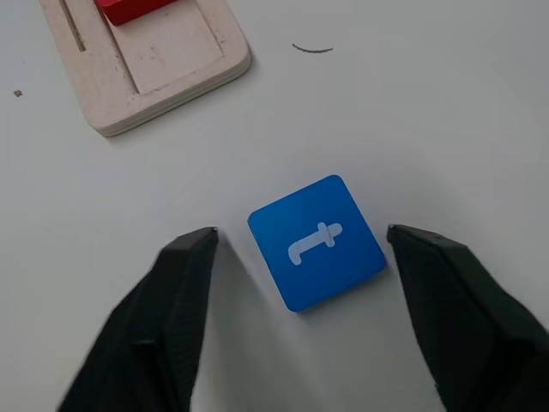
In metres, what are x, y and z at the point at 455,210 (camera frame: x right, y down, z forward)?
(0.057, 0.001, 0.103)

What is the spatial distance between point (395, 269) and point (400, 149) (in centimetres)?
3.8

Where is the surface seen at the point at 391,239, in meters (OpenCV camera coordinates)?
(0.033, 0.009, 0.093)

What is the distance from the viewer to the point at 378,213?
10.4 centimetres

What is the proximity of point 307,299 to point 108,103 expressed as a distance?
86 mm

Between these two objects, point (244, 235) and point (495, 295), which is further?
point (244, 235)

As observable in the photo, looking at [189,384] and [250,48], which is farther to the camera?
[250,48]

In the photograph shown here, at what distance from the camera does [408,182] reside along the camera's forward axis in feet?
0.346

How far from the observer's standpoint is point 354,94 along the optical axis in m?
0.111

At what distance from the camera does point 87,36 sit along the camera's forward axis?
11.1 cm

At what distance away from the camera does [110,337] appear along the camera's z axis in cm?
6.1

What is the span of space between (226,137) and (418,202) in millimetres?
64

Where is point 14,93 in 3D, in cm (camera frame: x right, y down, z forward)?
(-8.7, -3.8, 11.3)

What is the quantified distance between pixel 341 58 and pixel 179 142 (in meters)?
0.061

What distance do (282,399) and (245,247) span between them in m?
0.043

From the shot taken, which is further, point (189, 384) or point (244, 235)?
point (244, 235)

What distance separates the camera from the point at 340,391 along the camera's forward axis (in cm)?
9.2

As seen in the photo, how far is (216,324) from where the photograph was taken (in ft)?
0.319

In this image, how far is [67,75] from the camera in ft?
0.373

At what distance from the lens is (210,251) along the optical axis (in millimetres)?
96

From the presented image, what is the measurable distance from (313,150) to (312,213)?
2.5 centimetres
